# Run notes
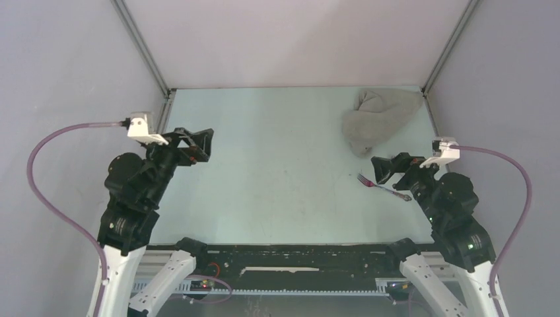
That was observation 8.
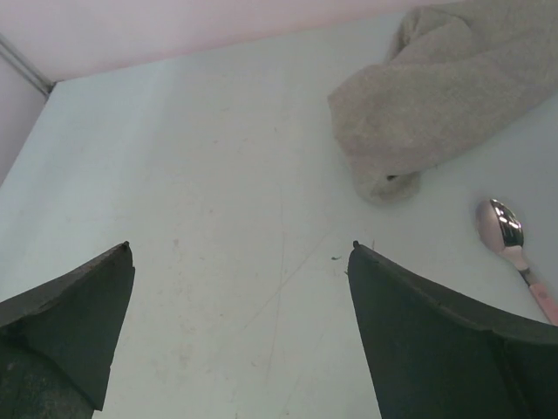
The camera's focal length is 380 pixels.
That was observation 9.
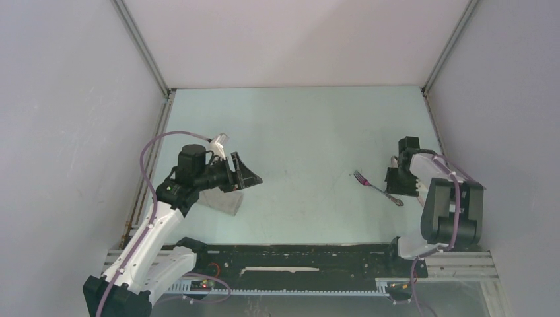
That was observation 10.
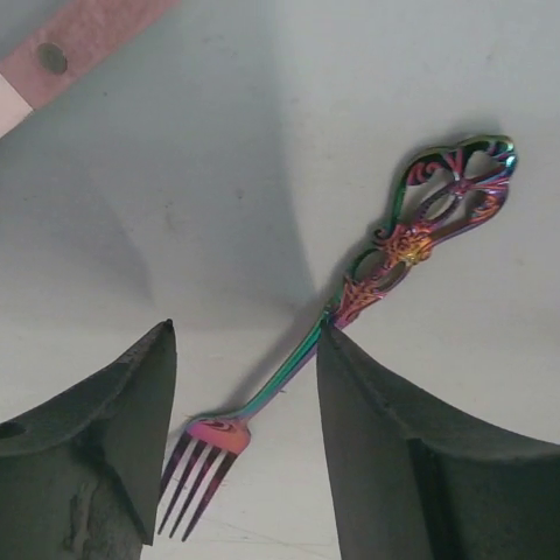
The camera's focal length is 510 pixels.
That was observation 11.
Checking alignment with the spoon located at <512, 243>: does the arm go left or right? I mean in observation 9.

To grasp the spoon located at <512, 243>, the jaws have to slide right.

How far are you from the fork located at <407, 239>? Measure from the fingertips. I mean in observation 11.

The gap between the jaw tips and the fork located at <407, 239> is about 0.054 metres.

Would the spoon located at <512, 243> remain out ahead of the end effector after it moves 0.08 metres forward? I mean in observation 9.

Yep.

